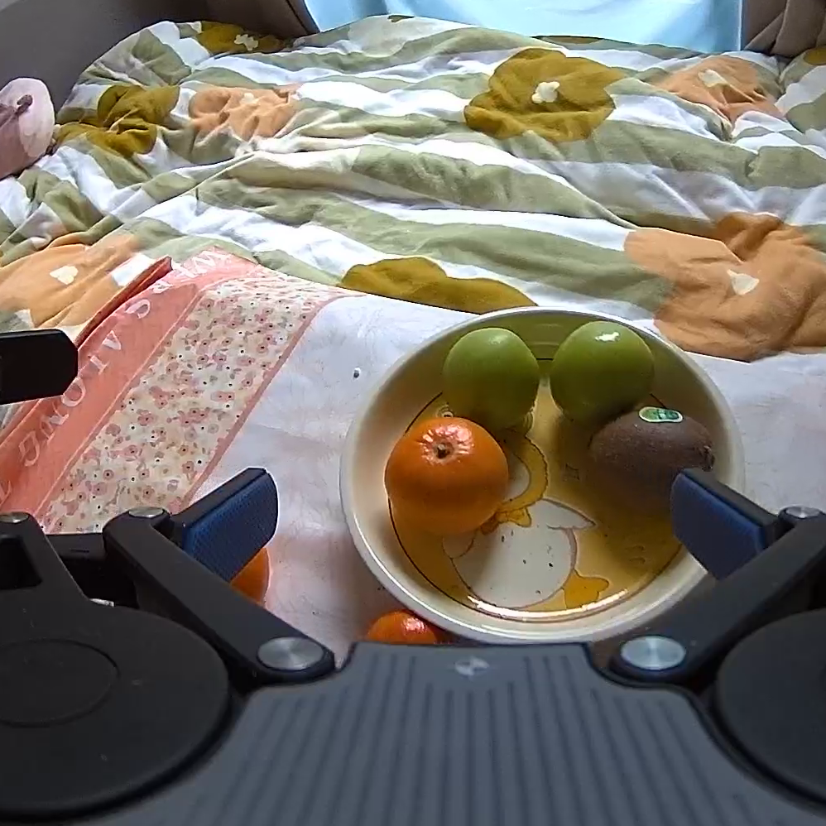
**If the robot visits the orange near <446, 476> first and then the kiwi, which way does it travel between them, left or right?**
right

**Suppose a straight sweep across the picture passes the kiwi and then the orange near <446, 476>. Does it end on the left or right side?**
left

